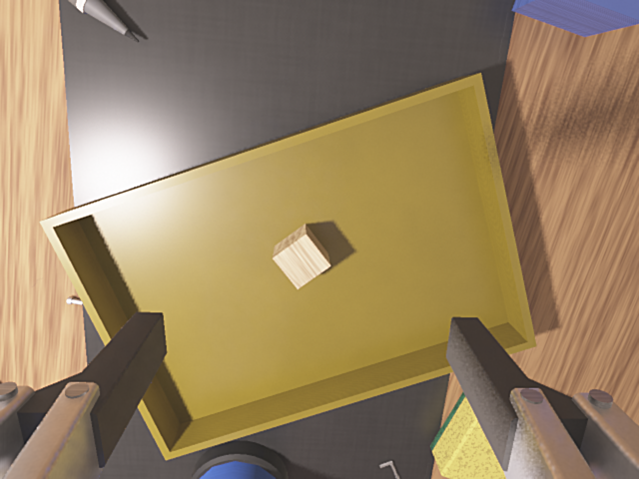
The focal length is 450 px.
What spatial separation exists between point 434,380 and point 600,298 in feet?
0.521

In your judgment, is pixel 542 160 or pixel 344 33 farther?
pixel 542 160

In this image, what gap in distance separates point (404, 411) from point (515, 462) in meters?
0.336

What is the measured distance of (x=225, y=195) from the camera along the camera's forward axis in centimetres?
34.2

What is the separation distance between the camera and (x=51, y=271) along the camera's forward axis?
35.7 cm

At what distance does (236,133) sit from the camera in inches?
13.11

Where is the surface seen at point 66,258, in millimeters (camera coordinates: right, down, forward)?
(-178, 14, 316)

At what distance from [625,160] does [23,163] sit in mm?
461

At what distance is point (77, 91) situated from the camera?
12.58 inches

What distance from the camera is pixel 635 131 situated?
347 millimetres

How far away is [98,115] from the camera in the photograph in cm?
32.5

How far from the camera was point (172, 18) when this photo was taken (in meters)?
0.309

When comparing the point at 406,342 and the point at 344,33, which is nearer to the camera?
the point at 344,33

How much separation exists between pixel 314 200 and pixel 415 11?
0.152m

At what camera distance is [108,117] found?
1.068 ft

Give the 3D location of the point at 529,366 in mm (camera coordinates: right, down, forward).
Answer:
(189, 114, 402)

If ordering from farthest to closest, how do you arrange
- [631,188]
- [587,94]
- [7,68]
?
[631,188], [587,94], [7,68]
